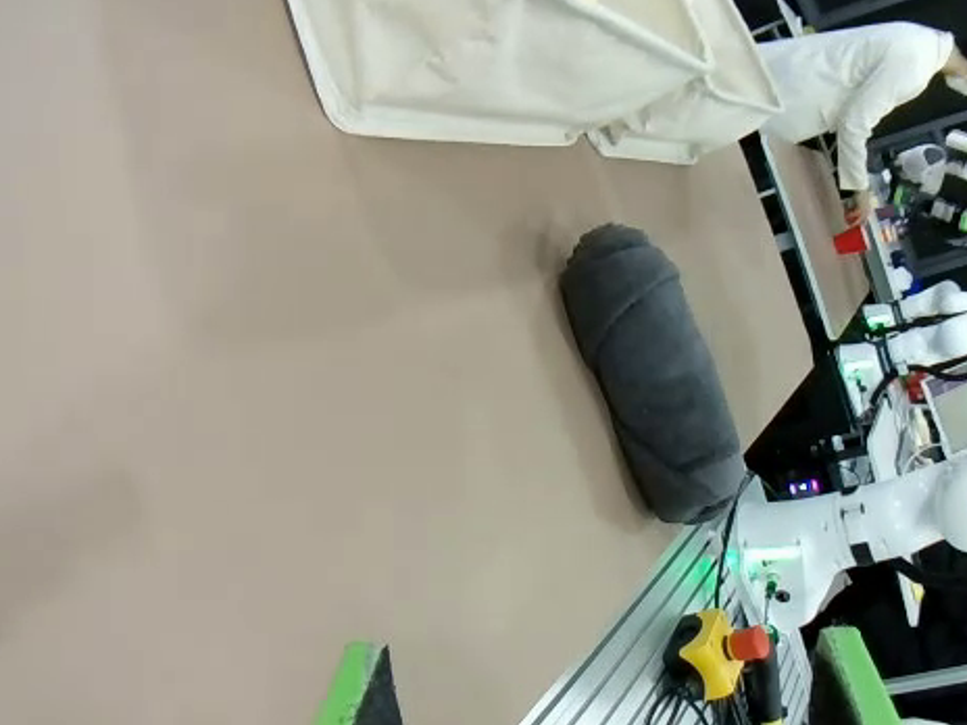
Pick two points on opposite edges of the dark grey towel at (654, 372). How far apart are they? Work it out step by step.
Real size ~ 7.5 cm
Edge pixels: (604, 393), (706, 352)
Apparent size = sqrt((706 - 604)**2 + (393 - 352)**2) = 110 px
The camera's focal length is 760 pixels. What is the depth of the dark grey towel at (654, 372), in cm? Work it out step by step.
Depth = focal length * real size / apparent size = 760 * 7.5 / 110 = 51.8 cm
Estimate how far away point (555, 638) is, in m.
0.411
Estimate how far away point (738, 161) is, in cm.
107.0
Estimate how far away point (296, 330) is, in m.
0.305
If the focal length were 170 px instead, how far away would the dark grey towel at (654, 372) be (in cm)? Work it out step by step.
Depth = focal length * real size / apparent size = 170 * 7.5 / 110 = 11.6 cm
